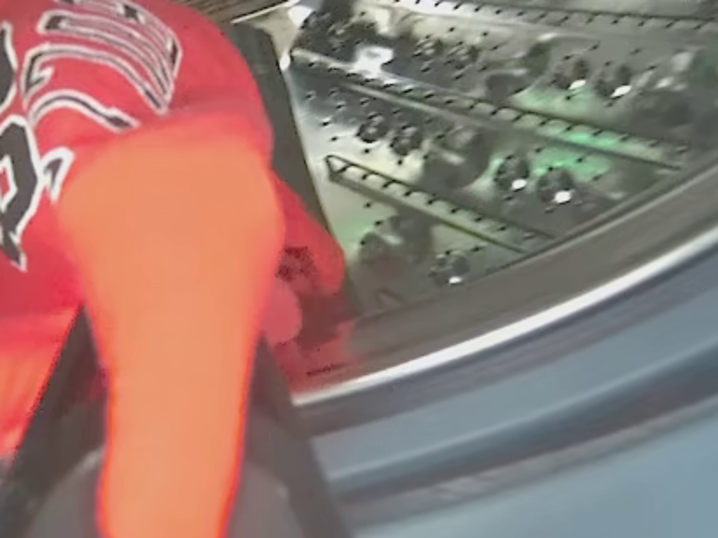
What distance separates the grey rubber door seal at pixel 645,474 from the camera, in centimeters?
18.5 centimeters.
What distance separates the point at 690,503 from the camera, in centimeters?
17.8 centimeters.
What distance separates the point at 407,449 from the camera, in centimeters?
20.5 centimeters.
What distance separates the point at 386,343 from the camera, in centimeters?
22.6 centimeters.
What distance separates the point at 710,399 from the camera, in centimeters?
18.7 centimeters.
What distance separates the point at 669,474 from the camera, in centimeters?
18.3 centimeters.
